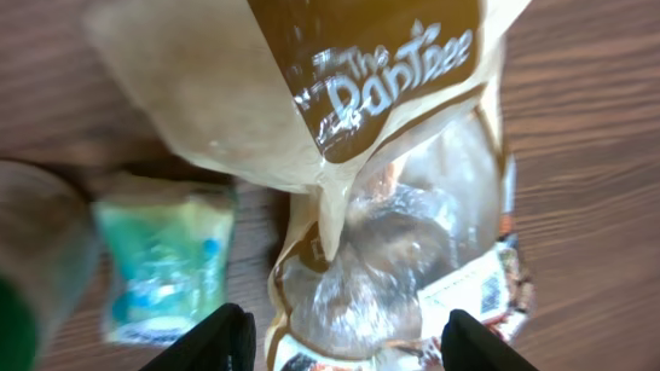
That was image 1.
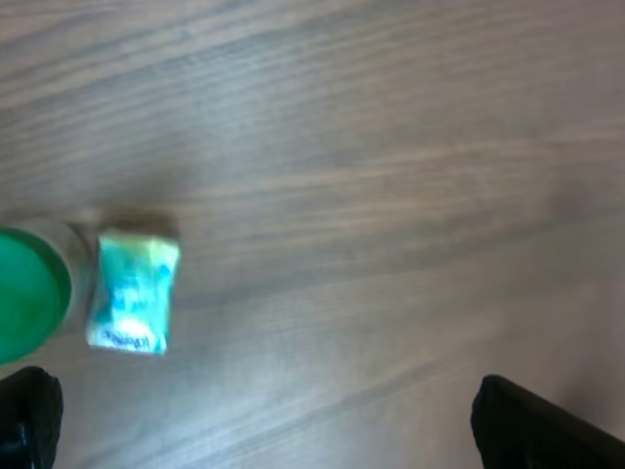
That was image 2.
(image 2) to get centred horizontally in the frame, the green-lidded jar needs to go right.
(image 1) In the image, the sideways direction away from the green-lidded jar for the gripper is right.
